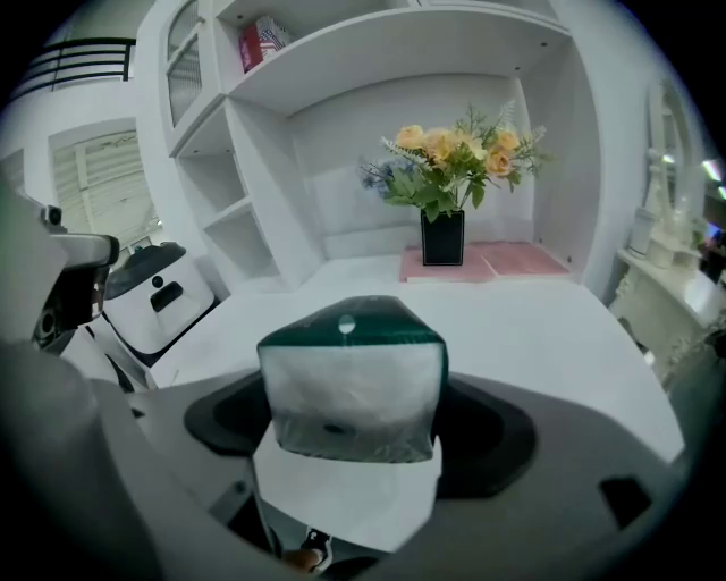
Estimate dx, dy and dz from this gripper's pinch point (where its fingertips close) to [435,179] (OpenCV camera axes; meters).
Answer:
(0.127, -0.218, 0.113)

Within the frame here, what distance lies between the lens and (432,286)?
327mm

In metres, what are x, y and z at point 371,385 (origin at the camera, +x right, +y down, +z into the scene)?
(0.008, 0.047, 0.077)

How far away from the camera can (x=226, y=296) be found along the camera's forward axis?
36.06 inches

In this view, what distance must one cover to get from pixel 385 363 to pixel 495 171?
0.253 metres

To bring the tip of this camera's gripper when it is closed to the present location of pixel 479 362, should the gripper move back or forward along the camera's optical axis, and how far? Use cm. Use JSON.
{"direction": "forward", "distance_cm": 6.9}

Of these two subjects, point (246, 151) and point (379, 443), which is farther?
point (246, 151)

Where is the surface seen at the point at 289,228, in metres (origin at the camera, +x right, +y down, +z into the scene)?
(-0.177, -0.163, 0.435)

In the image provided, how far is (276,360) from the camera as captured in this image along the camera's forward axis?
82 millimetres

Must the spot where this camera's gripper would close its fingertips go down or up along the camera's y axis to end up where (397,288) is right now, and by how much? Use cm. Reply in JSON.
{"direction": "up", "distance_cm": 5.3}

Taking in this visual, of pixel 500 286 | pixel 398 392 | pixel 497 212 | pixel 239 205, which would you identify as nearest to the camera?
pixel 398 392

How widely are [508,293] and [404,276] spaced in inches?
8.35

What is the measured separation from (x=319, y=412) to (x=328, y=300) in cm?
30.1

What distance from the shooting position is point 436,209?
24.7 cm

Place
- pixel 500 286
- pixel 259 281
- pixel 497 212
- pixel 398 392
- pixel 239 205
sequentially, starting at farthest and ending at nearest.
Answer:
1. pixel 259 281
2. pixel 497 212
3. pixel 239 205
4. pixel 500 286
5. pixel 398 392

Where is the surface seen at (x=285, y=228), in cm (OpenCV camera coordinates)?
(-18.3, -15.8, 41.9)

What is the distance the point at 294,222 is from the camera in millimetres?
450

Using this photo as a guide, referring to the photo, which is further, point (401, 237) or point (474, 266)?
point (401, 237)

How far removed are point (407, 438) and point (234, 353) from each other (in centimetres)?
33.7

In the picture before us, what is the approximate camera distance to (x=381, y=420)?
0.251ft

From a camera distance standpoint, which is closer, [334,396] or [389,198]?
[334,396]

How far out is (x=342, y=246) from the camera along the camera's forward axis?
0.578 metres

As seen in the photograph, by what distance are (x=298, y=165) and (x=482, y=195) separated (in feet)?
1.685

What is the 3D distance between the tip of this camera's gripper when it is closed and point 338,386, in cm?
2.8

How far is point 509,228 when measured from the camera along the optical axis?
0.389m

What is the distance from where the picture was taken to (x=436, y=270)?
1.164 feet
